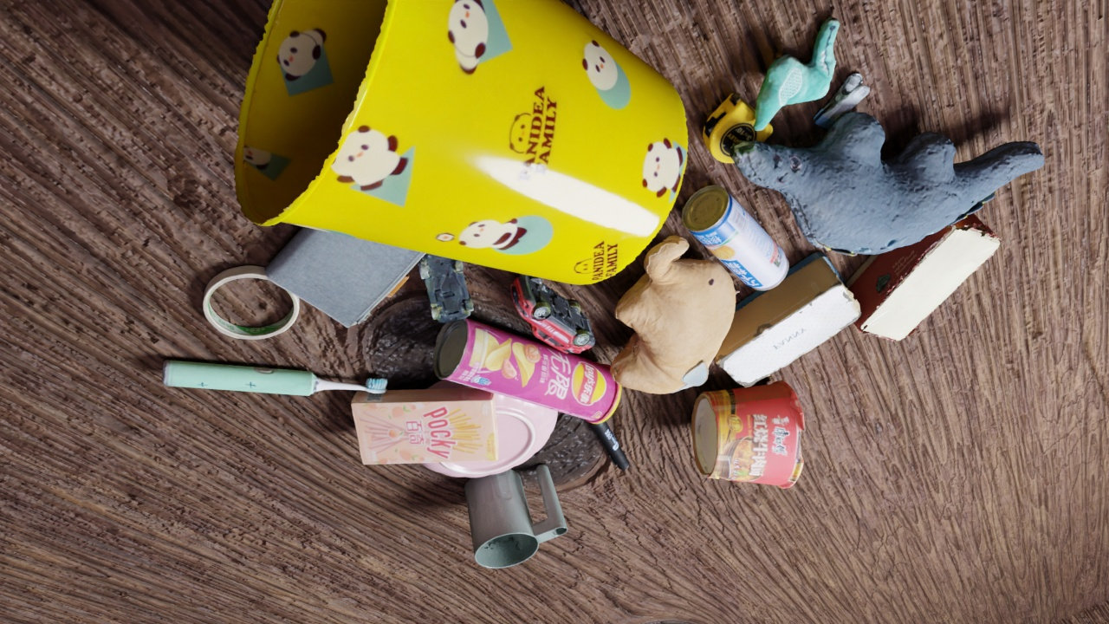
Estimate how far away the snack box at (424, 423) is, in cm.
89.0
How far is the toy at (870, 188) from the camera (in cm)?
78.5
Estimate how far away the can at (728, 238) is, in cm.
81.9
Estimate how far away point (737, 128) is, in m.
0.72
